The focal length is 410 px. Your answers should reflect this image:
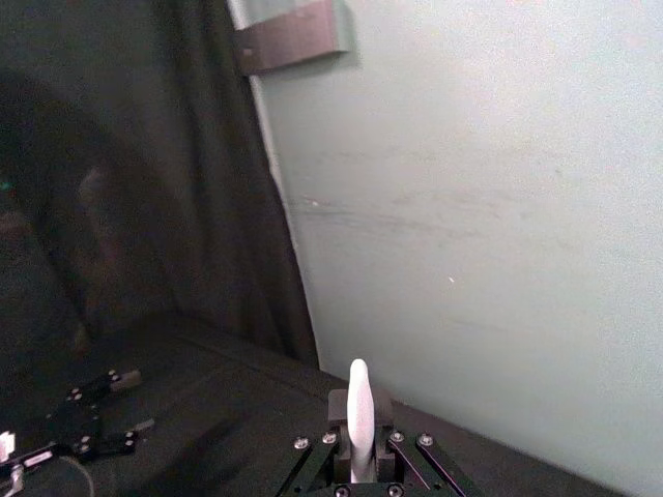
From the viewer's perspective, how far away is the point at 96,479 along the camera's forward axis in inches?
20.91

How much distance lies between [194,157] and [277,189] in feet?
0.662

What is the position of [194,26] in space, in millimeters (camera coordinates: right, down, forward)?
(-285, -467, 845)

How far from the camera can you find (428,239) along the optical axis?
2.634 feet

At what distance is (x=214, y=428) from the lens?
581 mm

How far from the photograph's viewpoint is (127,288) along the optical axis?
3.039ft

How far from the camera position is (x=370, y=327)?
1.005 meters

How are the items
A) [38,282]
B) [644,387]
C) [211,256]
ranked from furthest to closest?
[211,256] > [38,282] > [644,387]

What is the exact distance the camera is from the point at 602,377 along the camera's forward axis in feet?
2.276

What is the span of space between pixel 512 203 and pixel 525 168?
63mm

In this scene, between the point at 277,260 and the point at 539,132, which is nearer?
the point at 539,132

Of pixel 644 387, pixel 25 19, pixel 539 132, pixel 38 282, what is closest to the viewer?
pixel 539 132

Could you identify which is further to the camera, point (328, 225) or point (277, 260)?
point (277, 260)

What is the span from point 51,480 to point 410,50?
83.5cm

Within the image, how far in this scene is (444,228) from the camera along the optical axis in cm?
77.2

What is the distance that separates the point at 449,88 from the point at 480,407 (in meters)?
0.660

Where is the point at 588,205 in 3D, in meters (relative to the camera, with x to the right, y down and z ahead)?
(0.387, -0.066, 0.608)

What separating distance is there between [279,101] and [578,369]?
801 millimetres

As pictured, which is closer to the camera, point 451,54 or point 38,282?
point 451,54

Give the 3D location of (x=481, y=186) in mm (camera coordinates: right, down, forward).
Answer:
(258, -108, 698)

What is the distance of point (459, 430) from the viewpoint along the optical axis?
1.647ft

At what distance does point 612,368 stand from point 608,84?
454 mm

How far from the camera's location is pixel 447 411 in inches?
37.28
